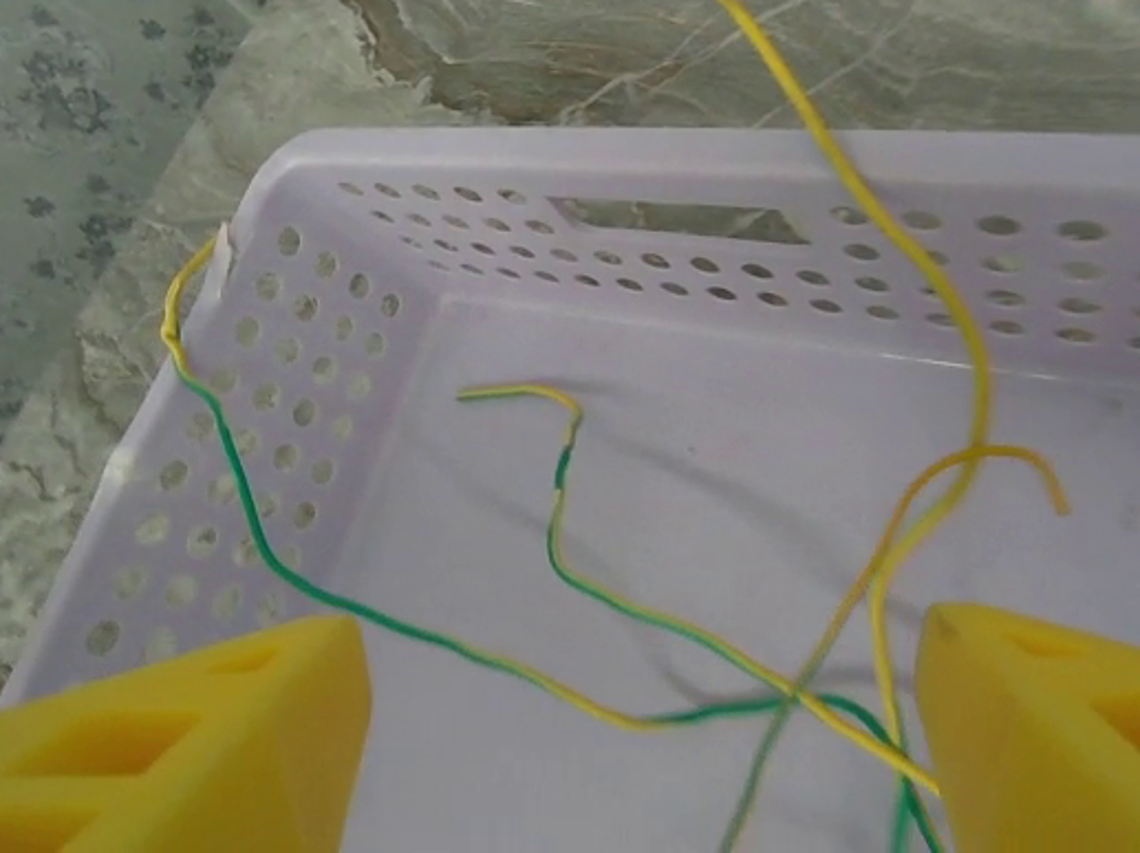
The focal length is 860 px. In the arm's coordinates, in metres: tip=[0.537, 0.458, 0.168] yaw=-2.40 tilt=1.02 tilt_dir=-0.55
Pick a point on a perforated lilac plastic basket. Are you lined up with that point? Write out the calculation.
Perforated lilac plastic basket: at (768, 378)
Spot straight below the gripper: (874, 733)
Error right in the image ≈ -0.016 m
Error up in the image ≈ 0.093 m
Image right, in the arm's axes = (cos(yaw), sin(yaw)) = (cos(-2.40), sin(-2.40)) = (-0.737, -0.675)
Image up, in the arm's axes = (-sin(yaw), cos(yaw)) = (0.675, -0.737)
Move = error right × image right + error up × image up = -0.016 × (-0.737, -0.675) + 0.093 × (0.675, -0.737) = (0.075, -0.058) m
Goal = tip + move = (0.537, 0.458) + (0.075, -0.058) = (0.612, 0.400) m
Length of the move = √(0.075² + (-0.058)²) = 0.095 m
Lined up (within 0.02 m)? 0.095 ≥ 0.02, so no
